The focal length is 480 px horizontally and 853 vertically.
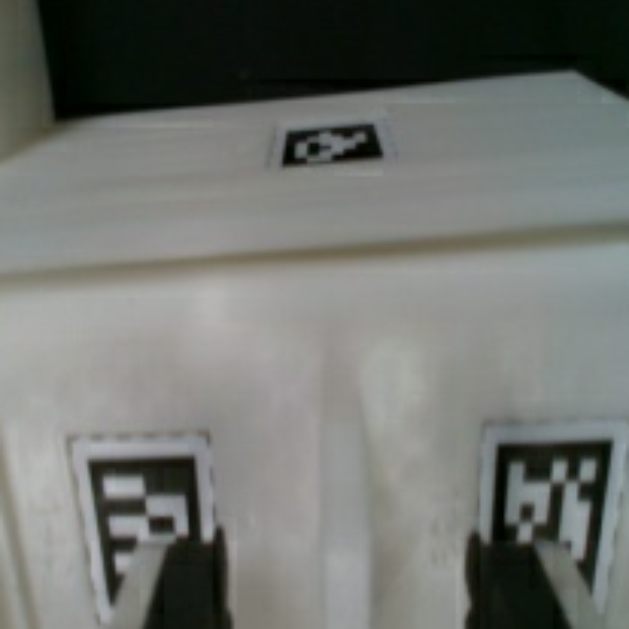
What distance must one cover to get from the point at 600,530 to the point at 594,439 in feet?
0.038

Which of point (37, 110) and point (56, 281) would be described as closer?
point (56, 281)

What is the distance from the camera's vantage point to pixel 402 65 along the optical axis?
0.125 m

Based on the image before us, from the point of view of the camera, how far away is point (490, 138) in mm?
89

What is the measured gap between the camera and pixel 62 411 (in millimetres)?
85

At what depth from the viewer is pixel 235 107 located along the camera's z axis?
4.92 inches

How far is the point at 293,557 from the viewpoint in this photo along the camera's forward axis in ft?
0.299

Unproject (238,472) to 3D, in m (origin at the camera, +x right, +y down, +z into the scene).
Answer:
(-0.014, 0.016, 0.087)

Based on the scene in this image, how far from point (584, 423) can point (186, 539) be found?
0.072 meters

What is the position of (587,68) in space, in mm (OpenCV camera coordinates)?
(71, -36, 125)

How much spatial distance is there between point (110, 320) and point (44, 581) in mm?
38

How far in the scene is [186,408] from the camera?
0.084m

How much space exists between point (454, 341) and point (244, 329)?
3.5 cm

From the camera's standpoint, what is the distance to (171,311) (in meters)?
0.080

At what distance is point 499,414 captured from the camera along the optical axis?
83 mm

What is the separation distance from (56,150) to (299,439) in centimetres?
6.7

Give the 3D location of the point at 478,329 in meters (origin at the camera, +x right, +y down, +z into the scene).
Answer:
(0.027, 0.001, 0.079)

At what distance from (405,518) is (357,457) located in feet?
0.041

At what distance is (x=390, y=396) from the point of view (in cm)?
8.3

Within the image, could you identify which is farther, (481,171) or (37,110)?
(37,110)

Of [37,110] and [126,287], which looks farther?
[37,110]
